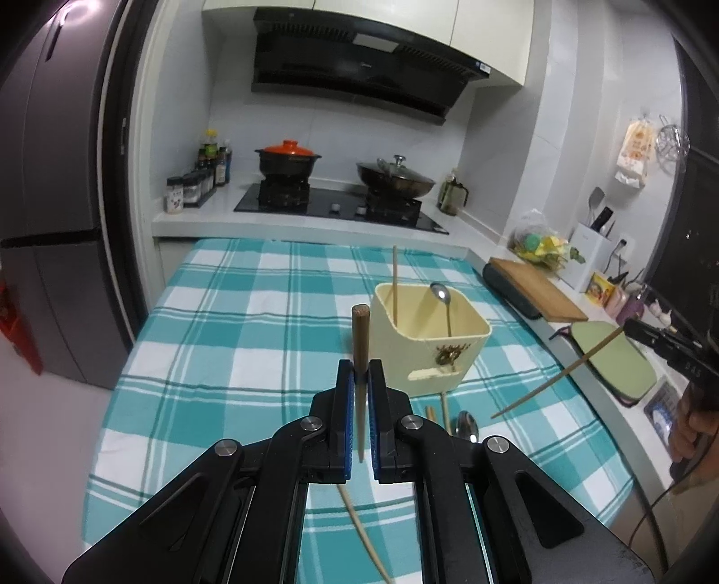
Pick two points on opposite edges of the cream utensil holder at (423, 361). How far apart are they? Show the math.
Physical span ≈ 16.3 cm
Edges: (428, 394), (431, 292)
Span in the image = √((431 - 428)² + (394 - 292)²) = 102 px
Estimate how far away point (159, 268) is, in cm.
70.7
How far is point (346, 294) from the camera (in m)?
0.604
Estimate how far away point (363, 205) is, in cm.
105.2
